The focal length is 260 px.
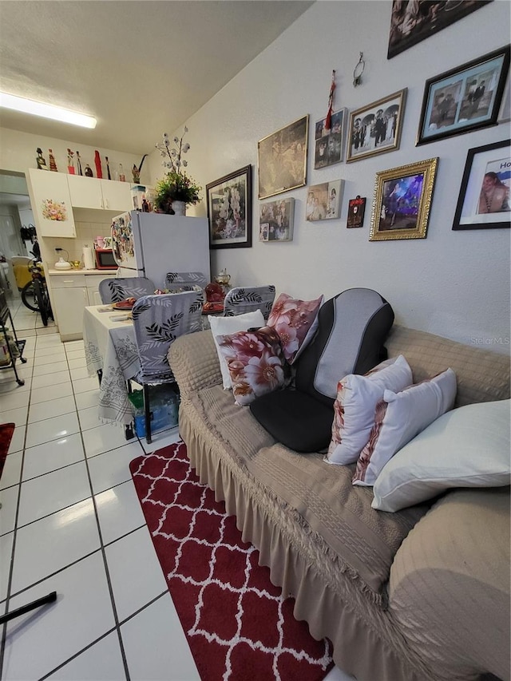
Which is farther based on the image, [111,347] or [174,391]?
[174,391]

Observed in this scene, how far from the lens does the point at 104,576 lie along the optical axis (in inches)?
40.3

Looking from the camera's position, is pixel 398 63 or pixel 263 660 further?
pixel 398 63

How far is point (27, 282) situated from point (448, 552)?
8.12 m

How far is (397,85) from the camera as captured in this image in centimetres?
128

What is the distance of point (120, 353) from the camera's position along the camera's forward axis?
156 cm

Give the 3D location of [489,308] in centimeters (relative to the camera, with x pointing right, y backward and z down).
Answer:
(102, -114, -14)

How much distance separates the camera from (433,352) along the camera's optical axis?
1.12 metres

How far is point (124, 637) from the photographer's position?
2.85 ft

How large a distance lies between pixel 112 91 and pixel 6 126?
71.2 inches

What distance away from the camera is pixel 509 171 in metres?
1.02

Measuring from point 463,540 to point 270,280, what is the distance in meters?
1.96

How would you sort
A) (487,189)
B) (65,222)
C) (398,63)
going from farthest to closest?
(65,222), (398,63), (487,189)

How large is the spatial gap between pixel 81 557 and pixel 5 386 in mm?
2110

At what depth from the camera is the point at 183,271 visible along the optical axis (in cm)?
273

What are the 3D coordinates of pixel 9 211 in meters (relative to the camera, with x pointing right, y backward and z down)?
(-6.11, -6.53, -3.19)

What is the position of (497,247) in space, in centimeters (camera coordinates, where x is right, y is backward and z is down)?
(100, -108, -38)

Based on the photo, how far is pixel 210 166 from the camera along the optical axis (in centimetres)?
273

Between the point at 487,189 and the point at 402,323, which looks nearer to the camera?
the point at 487,189

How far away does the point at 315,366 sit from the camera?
144 centimetres

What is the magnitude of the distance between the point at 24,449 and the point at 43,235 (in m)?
3.06

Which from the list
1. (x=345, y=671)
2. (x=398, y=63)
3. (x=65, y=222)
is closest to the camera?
(x=345, y=671)

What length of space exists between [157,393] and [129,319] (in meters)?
0.55
